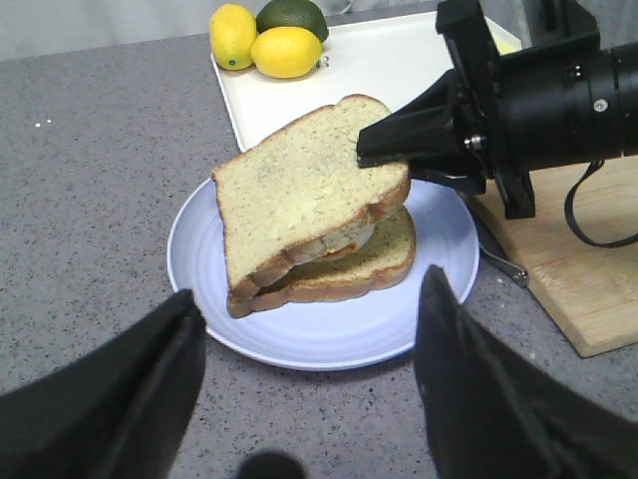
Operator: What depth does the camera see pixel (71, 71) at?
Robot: 24.5 inches.
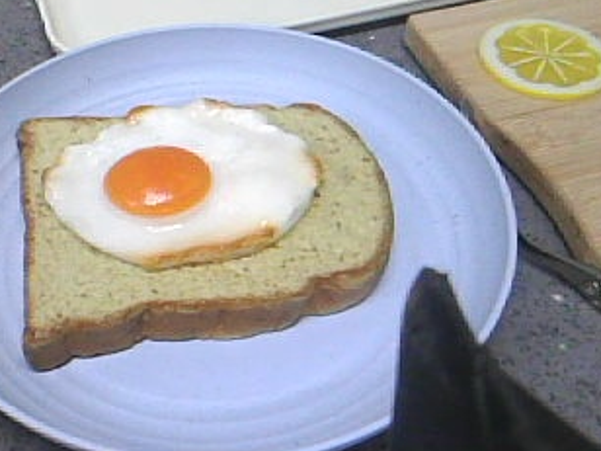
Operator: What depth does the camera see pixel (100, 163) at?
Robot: 14.4 inches.
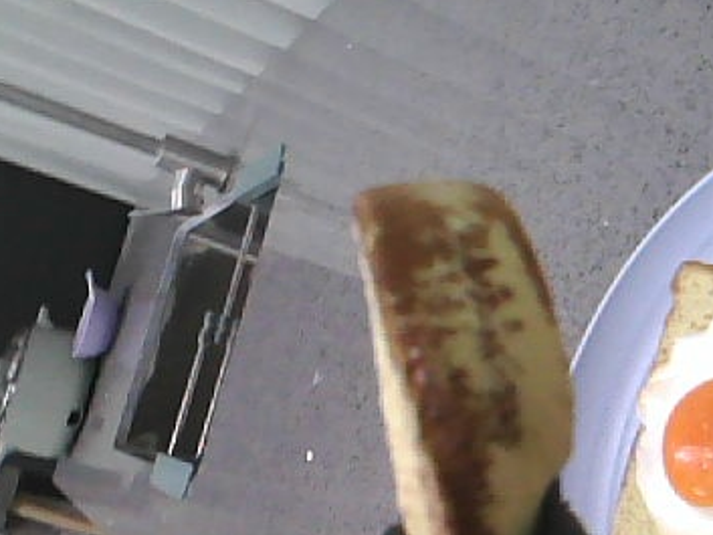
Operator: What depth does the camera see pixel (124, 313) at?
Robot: 68.5 inches.
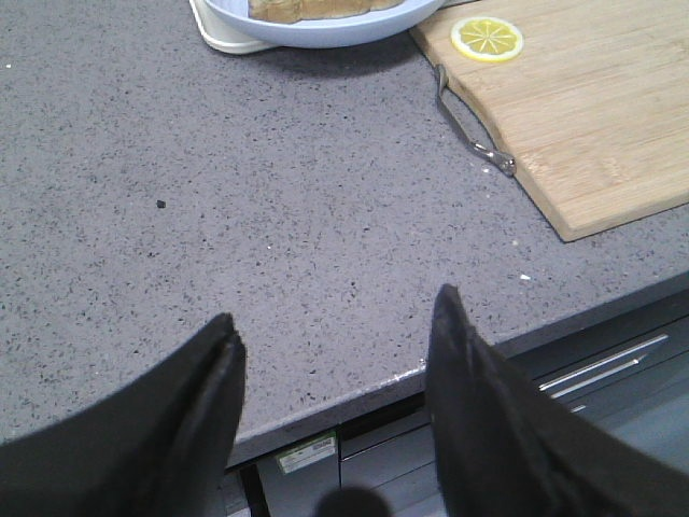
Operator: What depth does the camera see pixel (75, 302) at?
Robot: 12.4 inches.
